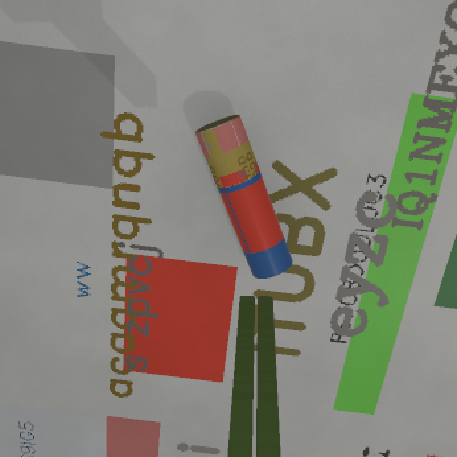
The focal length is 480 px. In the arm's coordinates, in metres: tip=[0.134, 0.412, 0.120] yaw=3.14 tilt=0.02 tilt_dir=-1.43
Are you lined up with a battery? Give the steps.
Battery: at (245, 196)
Where the gripper would land: (257, 226)
Error right in the image: about -0.005 m
Error up in the image: about 0.013 m
Image right, in the arm's axes = (cos(yaw), sin(yaw)) = (cos(3.14), sin(3.14)) = (-1.000, 0.002)
Image up, in the arm's axes = (-sin(yaw), cos(yaw)) = (-0.002, -1.000)
Move = error right * image right + error up * image up = -0.005 * (-1.000, 0.002) + 0.013 * (-0.002, -1.000) = (0.005, -0.013) m
New position = tip + move = (0.134, 0.412) + (0.005, -0.013) = (0.139, 0.399) m
Distance to move = sqrt(0.005^2 + (-0.013)^2) = 0.014 m
Lined up (within 0.02 m)? 0.014 < 0.02, so yes
